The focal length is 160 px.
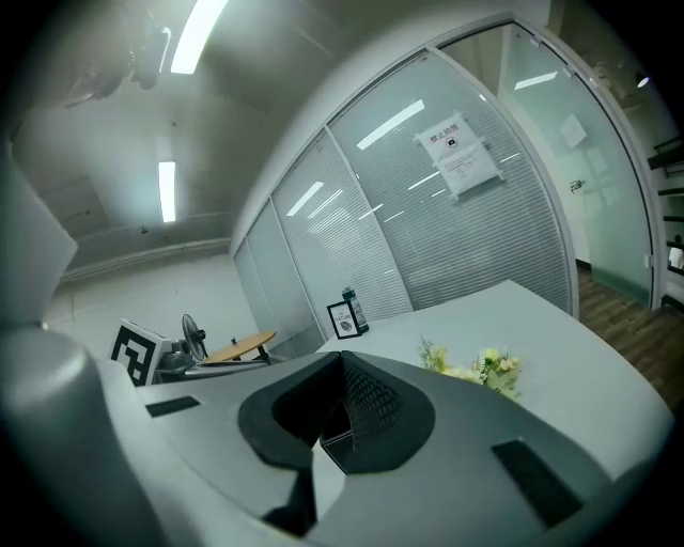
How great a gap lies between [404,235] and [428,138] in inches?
25.89

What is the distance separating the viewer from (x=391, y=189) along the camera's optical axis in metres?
1.01

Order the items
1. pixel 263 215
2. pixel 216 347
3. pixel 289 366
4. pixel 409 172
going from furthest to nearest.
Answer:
pixel 216 347 → pixel 263 215 → pixel 409 172 → pixel 289 366

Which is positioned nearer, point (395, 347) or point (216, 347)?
point (395, 347)

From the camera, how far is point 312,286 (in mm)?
1736

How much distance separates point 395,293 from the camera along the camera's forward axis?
3.782 ft

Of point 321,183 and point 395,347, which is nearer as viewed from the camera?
point 395,347

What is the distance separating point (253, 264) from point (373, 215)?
233.1 cm

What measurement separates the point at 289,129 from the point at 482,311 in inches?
91.37

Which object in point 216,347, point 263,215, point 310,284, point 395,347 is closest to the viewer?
point 395,347

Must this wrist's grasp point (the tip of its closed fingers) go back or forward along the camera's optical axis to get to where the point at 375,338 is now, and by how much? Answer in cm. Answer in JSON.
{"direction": "forward", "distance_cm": 60.4}

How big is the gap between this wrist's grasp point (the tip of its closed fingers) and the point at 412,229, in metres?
1.06

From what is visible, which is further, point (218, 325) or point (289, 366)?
point (218, 325)

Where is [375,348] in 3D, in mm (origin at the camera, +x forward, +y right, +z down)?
(613, 135, 312)

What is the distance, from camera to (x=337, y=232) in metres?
1.37

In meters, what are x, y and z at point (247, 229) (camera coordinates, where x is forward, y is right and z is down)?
(2.485, -1.619, -0.734)

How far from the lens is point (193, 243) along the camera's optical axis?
2.50 metres

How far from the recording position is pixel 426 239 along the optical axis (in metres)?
0.95

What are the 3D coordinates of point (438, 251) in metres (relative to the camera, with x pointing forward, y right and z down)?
(0.924, 0.605, -0.129)

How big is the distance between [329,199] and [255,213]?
4.814 feet

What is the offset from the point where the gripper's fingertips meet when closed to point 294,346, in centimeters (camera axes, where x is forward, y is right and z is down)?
(226.1, -74.8, 112.6)

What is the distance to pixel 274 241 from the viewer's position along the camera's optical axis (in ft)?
6.71

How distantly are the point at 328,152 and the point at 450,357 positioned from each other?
1.62 meters

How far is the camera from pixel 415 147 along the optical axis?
0.84m

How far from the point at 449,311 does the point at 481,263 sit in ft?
1.44

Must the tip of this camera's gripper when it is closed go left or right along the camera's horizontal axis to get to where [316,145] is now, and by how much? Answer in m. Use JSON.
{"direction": "left", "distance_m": 0.234}

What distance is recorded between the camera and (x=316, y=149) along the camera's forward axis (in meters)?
1.31
